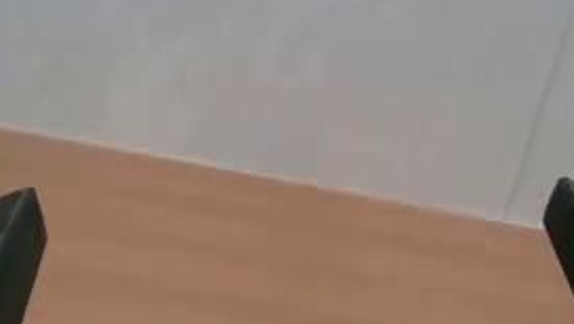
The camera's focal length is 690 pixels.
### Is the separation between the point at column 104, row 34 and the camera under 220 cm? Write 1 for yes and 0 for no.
1

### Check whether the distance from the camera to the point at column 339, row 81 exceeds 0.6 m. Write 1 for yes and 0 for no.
1

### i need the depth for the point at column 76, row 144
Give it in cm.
100 cm.

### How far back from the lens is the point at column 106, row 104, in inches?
40 in.

